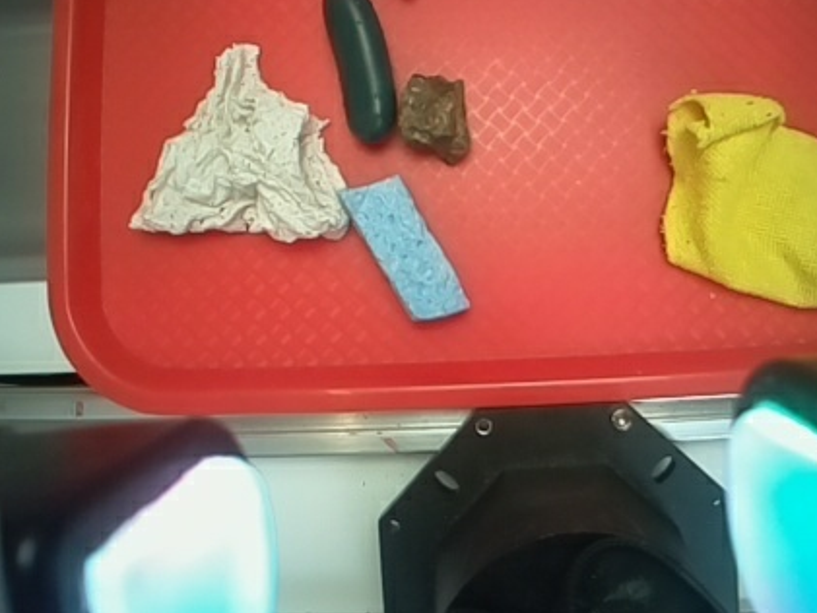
What is the distance between the camera and the tray at x=691, y=338? -> 11.3 inches
From end to end, how long is the sponge at x=404, y=249? -> 2.6 inches
need width of the sponge at x=404, y=249 -> 1.1 inches
Judging from the image, how far is the white paper at x=247, y=158 from the tray at x=691, y=338? -> 8.3 inches
